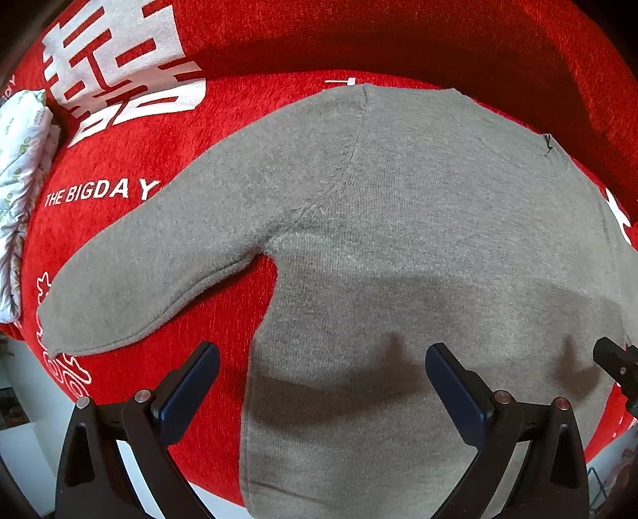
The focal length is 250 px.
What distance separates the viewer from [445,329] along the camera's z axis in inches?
5.19

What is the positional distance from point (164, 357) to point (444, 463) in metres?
0.218

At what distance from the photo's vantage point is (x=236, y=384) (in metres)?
0.144

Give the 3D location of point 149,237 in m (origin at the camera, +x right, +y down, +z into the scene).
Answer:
(-0.139, -0.027, 0.167)

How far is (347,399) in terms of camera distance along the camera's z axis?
0.129 meters

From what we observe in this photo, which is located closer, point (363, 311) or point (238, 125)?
point (363, 311)

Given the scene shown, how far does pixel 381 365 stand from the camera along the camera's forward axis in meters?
0.130

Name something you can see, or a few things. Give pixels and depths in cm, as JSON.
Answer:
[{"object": "red sofa cover", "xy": [143, 159], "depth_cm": 20.2}, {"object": "gray sweater", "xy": [419, 240], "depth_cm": 13.8}]

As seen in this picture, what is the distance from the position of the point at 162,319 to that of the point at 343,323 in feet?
0.428

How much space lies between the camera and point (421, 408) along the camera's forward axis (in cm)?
12.4

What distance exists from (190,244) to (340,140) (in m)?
0.129

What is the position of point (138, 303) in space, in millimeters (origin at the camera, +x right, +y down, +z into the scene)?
(-147, 28, 160)

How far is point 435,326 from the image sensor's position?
5.23 inches

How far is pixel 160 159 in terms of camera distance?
201 mm

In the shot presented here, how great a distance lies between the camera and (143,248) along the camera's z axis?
0.166m

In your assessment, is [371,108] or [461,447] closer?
[461,447]

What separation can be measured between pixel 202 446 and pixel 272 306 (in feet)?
0.435
